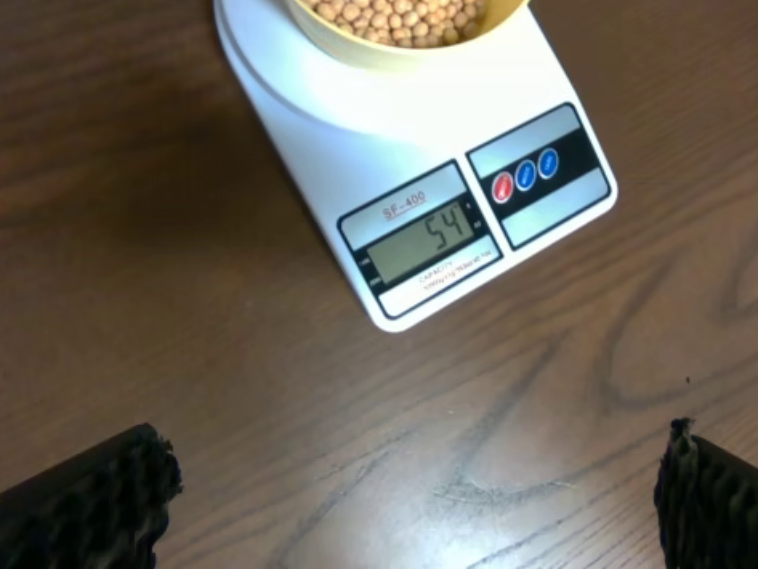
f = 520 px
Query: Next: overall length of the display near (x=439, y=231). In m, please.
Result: 0.051
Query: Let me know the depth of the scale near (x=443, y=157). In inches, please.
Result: 10.0
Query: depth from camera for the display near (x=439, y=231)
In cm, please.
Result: 25.5
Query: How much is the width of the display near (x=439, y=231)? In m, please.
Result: 0.019
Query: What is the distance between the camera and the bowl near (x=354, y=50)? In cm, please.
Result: 19.5
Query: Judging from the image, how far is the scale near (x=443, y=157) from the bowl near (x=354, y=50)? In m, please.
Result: 0.074
